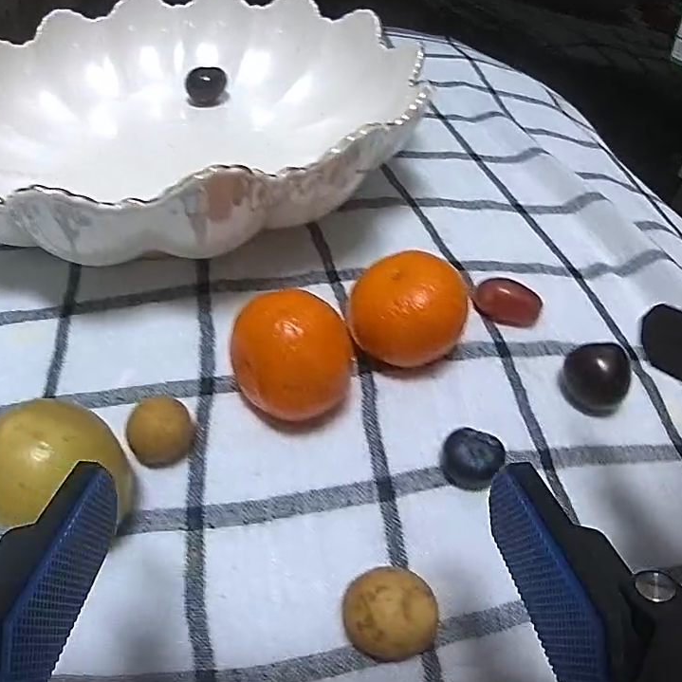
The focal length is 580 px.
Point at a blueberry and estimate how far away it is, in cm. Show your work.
Pixel: (473, 457)
Edge pixels: (459, 487), (484, 431)
Size in the image = sqrt((484 - 459)^2 + (487 - 431)^2) = 61 px
Real size ≈ 2.0 cm
Distance = focal length * real size / size in the image = 580 * 2.0 / 61 = 19.0 cm
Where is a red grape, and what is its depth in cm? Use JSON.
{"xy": [506, 300], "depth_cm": 23.8}
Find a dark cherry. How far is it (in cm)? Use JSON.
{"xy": [594, 377], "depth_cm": 20.1}
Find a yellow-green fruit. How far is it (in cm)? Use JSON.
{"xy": [45, 457], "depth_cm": 14.5}
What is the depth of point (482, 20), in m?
0.532
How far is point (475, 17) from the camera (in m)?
0.535
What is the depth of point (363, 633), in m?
0.137
